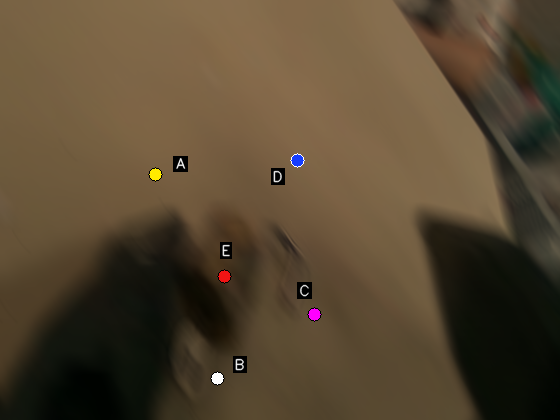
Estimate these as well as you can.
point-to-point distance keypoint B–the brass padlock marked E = 1 inch
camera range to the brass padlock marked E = 4 inches
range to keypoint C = 5 inches
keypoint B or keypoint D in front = keypoint B
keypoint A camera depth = 5 inches
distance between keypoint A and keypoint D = 3 inches
